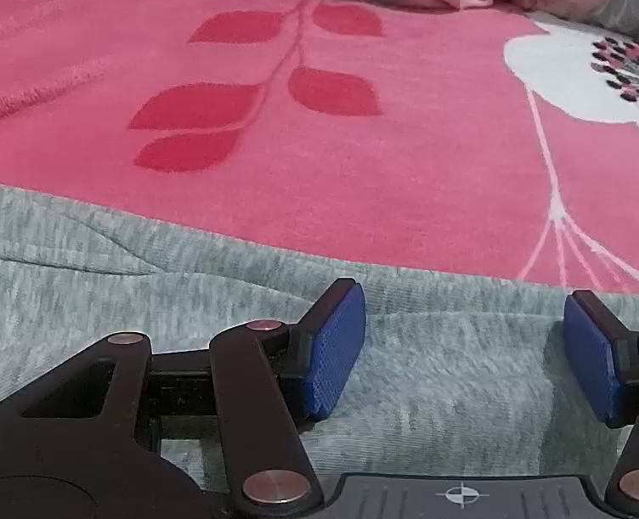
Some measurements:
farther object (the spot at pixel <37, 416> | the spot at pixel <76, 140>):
the spot at pixel <76, 140>
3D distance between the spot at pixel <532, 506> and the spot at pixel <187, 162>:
19 cm
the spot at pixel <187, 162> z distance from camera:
23 cm
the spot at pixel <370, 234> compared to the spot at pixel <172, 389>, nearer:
the spot at pixel <172, 389>
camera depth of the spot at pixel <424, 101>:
30 cm
